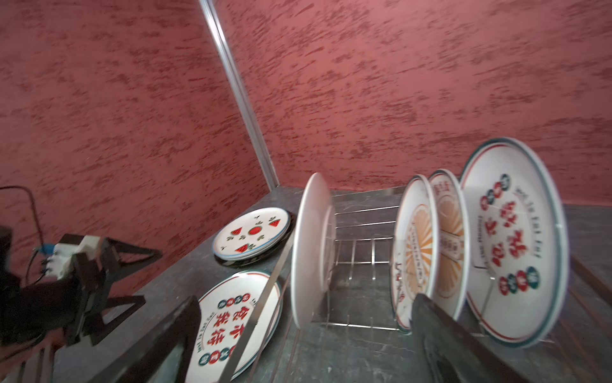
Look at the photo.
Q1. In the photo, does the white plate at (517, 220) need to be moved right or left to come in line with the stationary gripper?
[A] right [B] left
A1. B

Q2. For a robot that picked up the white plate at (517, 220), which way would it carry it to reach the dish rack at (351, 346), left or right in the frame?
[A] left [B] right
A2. A

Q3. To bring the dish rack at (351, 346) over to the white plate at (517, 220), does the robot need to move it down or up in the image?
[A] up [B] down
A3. A

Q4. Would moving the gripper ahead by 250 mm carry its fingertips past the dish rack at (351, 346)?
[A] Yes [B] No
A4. A

